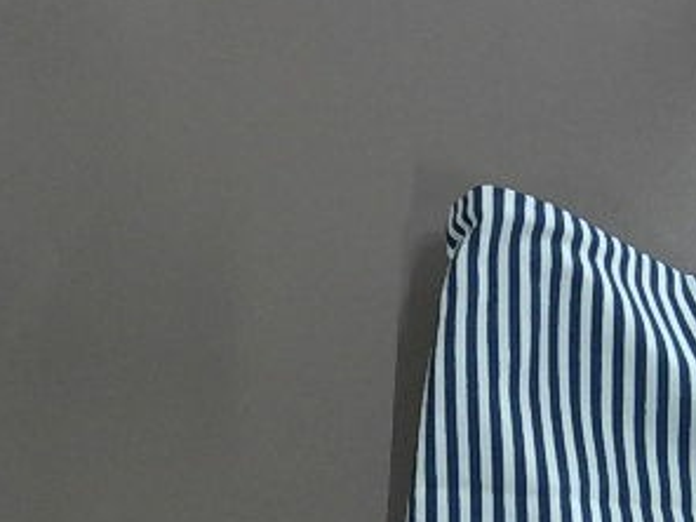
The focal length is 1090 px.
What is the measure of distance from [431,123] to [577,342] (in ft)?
0.275

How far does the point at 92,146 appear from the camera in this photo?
0.335m

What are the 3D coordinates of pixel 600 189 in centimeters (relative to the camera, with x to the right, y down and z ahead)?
(8.1, -2.3, 34.7)

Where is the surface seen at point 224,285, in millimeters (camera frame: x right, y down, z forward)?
(-36, 7, 325)

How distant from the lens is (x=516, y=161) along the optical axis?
1.140 ft

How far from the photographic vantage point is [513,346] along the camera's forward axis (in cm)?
32.1

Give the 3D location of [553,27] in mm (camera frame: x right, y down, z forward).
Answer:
(69, -79, 365)

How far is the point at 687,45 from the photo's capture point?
367mm

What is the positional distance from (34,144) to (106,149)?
2.2cm

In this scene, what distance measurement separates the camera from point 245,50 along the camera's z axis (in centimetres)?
35.1

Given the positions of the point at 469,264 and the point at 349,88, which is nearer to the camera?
the point at 469,264

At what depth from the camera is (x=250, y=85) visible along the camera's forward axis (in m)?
0.347

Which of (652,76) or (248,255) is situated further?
(652,76)

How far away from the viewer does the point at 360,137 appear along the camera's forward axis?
1.132ft

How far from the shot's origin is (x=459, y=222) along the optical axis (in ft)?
1.099

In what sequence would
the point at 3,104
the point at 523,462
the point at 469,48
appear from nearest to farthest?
the point at 523,462, the point at 3,104, the point at 469,48

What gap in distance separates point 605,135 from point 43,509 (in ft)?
0.674

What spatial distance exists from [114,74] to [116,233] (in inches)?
2.11

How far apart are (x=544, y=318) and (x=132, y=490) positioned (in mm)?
127

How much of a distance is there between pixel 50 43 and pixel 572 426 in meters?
0.199

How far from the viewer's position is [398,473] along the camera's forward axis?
1.024 feet

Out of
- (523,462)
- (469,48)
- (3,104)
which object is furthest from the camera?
(469,48)

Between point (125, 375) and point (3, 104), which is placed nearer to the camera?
point (125, 375)
